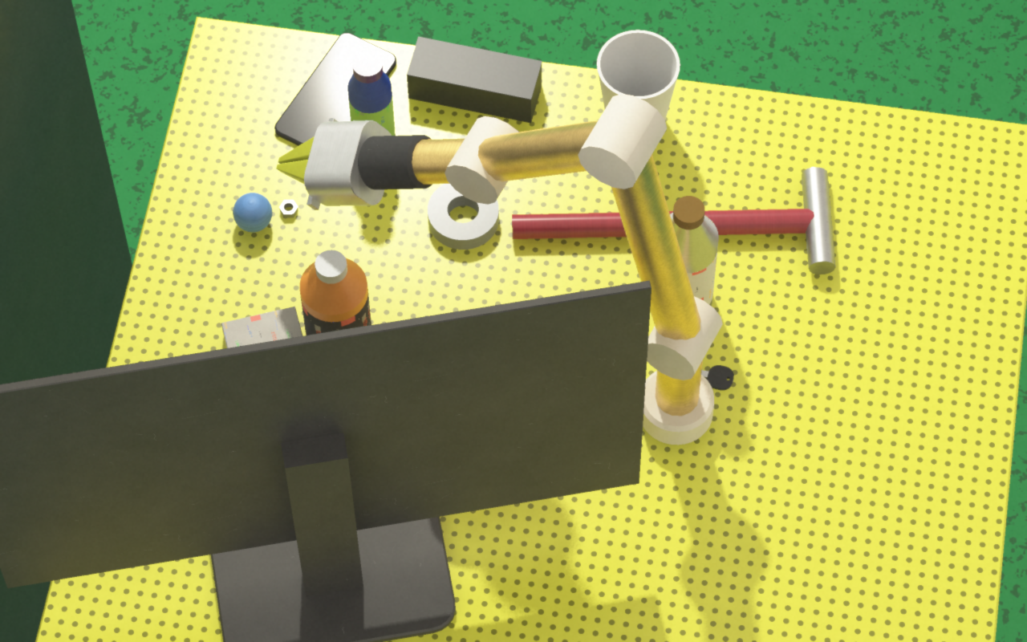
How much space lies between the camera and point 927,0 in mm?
4182

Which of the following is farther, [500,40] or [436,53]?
[500,40]

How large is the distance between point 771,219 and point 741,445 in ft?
0.803

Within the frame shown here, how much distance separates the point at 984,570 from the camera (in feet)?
9.492

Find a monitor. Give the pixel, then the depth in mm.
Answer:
[324,458], 2644 mm

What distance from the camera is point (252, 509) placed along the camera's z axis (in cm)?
275.5

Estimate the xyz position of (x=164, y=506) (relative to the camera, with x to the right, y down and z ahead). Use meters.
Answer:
(-0.310, 0.165, 2.720)

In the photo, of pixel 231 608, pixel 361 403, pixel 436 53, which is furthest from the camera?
pixel 436 53

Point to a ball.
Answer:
(252,212)

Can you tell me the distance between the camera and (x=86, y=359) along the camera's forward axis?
3.547m

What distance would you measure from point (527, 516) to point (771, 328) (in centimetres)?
31.7

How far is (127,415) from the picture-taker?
2562mm

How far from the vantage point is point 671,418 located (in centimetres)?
293.6

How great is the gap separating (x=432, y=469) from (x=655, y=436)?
295 millimetres

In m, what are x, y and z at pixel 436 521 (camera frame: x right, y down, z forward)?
(-0.074, 0.191, 2.912)

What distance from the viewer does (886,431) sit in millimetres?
2967

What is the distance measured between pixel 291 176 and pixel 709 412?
0.461m

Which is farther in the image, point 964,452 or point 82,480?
point 964,452

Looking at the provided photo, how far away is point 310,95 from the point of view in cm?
315.3
